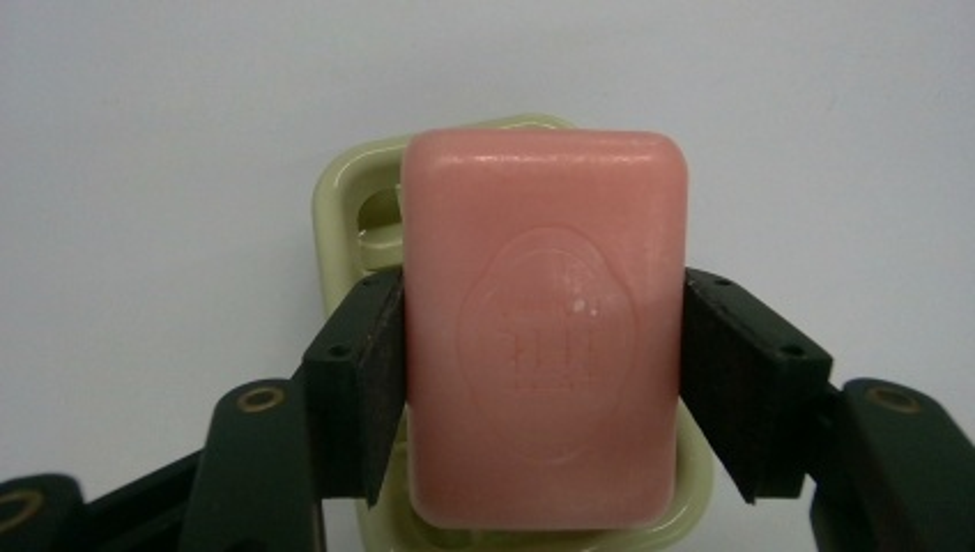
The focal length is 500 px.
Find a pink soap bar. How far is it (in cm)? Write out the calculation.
Pixel: (546, 210)
Opposite edges: (408, 328), (679, 328)
Apparent span = 679 − 408 = 271 px
Real span ≈ 4.7 cm
Depth = focal length × real span ÷ apparent span = 500 × 4.7 ÷ 271 = 8.7 cm
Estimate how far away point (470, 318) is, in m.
0.083
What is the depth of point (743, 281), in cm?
17.0
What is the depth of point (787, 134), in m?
0.192
